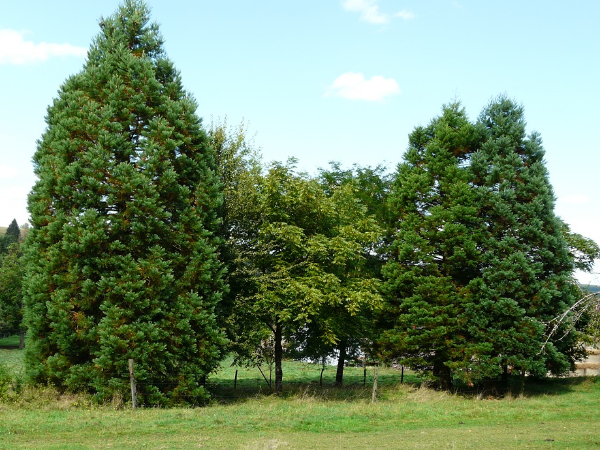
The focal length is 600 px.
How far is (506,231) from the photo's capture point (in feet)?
87.3

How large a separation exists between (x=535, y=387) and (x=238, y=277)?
15282mm

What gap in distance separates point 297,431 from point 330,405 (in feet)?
16.7

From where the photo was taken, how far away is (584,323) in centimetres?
2499

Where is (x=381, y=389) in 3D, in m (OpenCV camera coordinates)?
(3.74, 7.56, 27.18)

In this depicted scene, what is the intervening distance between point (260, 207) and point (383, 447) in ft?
44.2

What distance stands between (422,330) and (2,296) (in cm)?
5062

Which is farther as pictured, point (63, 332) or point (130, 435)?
point (63, 332)

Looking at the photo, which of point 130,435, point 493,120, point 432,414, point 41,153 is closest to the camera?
point 130,435

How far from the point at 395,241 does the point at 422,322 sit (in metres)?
4.00

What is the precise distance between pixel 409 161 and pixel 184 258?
1303 centimetres

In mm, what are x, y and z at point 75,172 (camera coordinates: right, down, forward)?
(-7879, -1837, 20995)

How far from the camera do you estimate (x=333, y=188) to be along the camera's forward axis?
27.9 meters

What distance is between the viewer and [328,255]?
2590cm

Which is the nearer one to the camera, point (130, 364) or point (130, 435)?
point (130, 435)

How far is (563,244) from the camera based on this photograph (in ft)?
87.4

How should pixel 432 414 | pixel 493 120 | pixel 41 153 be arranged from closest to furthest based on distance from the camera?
pixel 432 414, pixel 41 153, pixel 493 120

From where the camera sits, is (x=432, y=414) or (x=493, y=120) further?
(x=493, y=120)

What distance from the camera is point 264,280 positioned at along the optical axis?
949 inches

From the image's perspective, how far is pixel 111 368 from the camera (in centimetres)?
2047

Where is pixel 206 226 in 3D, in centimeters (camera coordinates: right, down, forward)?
(-355, 7, 2270)

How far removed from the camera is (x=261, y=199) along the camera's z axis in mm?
24892

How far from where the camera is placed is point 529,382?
29468 millimetres
